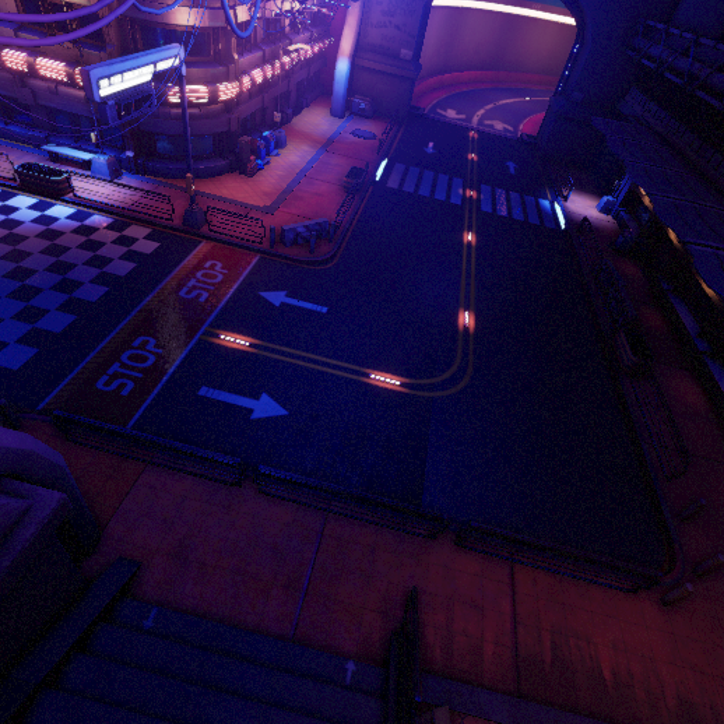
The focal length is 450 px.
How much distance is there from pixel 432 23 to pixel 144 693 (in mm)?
54274

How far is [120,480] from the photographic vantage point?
11.8m

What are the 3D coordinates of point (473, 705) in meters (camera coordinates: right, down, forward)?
(2.32, 7.09, 9.54)

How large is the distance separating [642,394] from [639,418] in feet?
3.49

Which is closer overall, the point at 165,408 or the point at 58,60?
the point at 165,408

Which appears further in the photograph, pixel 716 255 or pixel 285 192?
pixel 285 192

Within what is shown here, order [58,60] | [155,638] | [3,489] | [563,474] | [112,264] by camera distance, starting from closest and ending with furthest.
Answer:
[3,489] → [155,638] → [563,474] → [112,264] → [58,60]

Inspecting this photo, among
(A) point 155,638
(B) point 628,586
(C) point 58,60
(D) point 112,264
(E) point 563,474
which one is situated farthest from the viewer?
(C) point 58,60

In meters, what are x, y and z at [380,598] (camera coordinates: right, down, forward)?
(0.46, 5.56, 10.79)

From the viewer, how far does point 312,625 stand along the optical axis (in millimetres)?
10185

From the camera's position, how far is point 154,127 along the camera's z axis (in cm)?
2200

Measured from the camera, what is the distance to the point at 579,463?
48.8 feet

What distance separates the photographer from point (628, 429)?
16.4 metres

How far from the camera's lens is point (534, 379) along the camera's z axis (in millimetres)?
17484

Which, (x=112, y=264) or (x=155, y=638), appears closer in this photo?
(x=155, y=638)

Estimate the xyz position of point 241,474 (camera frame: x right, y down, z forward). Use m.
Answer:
(-3.29, 3.04, 12.46)

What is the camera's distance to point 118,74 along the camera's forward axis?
44.3 feet

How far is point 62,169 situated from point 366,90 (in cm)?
2631

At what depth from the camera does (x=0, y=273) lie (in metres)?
16.8

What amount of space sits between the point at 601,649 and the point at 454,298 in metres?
13.9

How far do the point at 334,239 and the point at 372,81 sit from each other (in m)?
23.2

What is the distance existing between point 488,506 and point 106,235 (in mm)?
18900

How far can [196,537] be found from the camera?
1111cm
